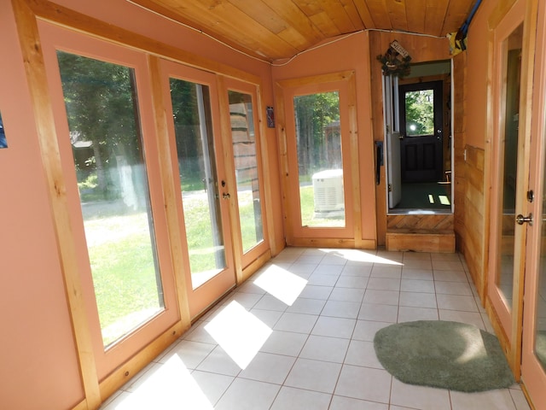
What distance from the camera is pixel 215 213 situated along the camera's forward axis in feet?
11.1

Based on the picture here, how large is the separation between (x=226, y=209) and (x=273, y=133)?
4.87 ft

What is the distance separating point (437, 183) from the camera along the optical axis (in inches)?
293

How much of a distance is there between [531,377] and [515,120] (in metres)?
1.36

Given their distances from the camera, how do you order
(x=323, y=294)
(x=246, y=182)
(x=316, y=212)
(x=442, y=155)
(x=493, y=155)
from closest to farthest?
(x=493, y=155), (x=323, y=294), (x=246, y=182), (x=316, y=212), (x=442, y=155)

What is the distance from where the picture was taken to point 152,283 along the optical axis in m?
2.59

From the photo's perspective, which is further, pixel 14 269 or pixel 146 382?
pixel 146 382

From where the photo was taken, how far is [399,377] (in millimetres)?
2104

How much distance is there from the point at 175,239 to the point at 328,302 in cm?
139

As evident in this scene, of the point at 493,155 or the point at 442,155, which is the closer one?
the point at 493,155

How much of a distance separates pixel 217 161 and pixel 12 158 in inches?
73.3

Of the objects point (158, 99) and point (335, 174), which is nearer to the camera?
point (158, 99)

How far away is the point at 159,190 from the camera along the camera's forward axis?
103 inches

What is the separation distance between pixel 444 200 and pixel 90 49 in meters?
5.32

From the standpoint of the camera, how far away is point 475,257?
3166 mm

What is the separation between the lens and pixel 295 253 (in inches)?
182

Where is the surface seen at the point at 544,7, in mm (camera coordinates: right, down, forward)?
(1135, -825, 1550)

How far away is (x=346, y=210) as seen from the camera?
4559mm

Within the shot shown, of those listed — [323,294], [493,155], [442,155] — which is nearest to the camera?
[493,155]

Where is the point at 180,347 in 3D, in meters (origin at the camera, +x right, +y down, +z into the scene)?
(-0.66, 1.01, 2.64)

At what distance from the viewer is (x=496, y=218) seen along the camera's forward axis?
2479mm

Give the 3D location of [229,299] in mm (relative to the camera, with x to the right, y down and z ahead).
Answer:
(-401, 861, 3389)

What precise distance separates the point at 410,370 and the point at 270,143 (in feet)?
9.85
